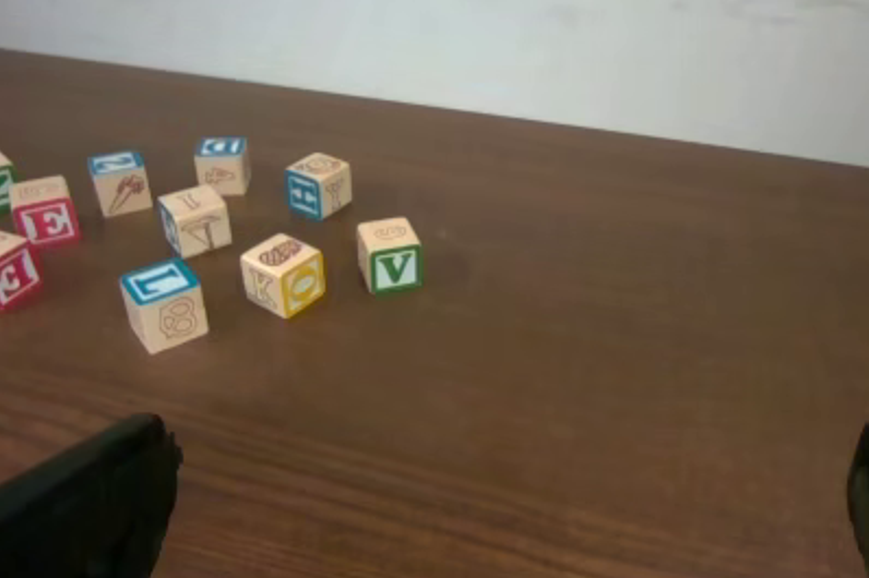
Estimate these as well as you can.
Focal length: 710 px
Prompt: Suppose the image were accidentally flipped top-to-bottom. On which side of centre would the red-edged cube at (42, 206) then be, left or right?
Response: left

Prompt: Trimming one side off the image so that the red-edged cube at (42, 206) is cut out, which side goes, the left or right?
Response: left

